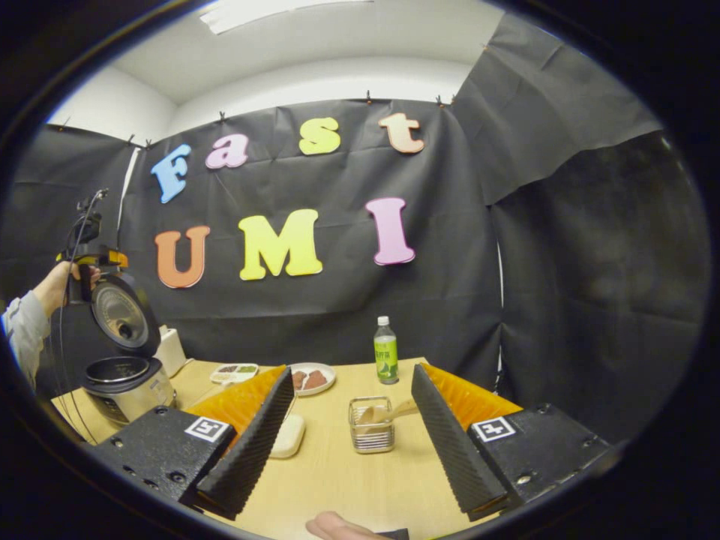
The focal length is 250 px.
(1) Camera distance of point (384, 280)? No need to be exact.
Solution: roughly 94 centimeters
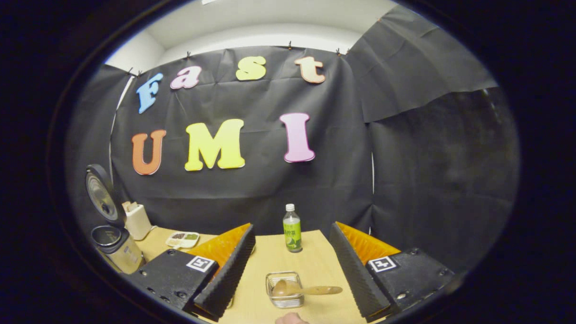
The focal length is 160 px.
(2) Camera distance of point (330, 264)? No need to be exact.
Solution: roughly 36 centimeters
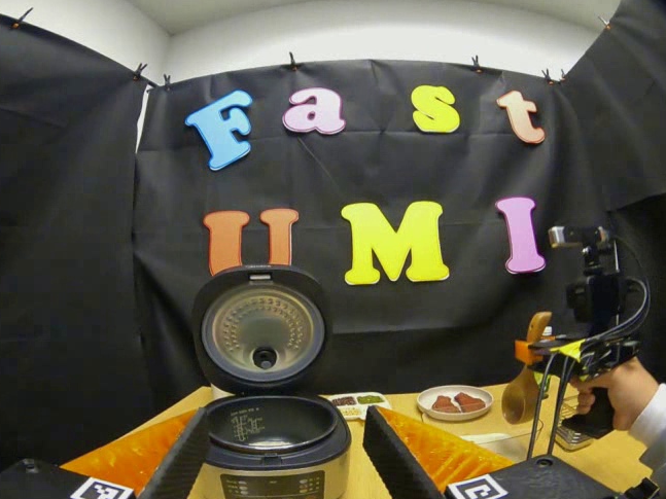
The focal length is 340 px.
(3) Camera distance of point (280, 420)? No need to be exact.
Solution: roughly 49 centimeters
